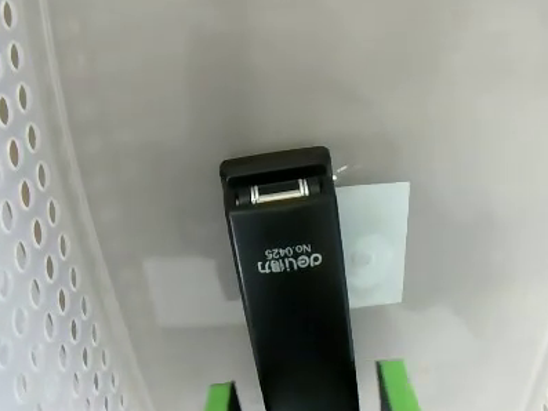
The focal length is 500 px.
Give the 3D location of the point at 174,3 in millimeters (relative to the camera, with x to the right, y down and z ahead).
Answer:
(-27, -56, 129)

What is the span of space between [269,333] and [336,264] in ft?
0.084

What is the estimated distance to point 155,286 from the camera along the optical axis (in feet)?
0.558

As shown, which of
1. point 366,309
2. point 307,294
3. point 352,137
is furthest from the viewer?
point 366,309

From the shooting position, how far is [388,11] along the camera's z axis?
134mm

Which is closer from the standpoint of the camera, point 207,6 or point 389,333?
point 207,6

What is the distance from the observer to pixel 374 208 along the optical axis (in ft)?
0.532

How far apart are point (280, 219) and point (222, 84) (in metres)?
0.046

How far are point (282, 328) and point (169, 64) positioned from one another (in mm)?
80

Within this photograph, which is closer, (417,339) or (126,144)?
(126,144)

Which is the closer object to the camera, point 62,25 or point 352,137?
point 62,25

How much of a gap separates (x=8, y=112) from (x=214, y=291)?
9.2 centimetres

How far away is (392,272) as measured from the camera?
0.573 ft

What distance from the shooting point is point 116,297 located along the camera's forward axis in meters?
0.171

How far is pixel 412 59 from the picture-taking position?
0.140 metres

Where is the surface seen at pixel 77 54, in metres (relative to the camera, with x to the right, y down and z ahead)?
(-0.056, -0.044, 0.133)

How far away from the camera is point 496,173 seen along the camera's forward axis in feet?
0.521

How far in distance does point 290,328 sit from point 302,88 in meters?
0.068

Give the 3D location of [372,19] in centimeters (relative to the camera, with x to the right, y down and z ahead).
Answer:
(2.7, -5.3, 13.5)

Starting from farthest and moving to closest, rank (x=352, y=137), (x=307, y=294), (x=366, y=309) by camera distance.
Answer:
1. (x=366, y=309)
2. (x=352, y=137)
3. (x=307, y=294)

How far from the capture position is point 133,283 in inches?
6.66

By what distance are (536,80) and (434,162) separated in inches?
1.75

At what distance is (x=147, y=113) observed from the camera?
143 millimetres
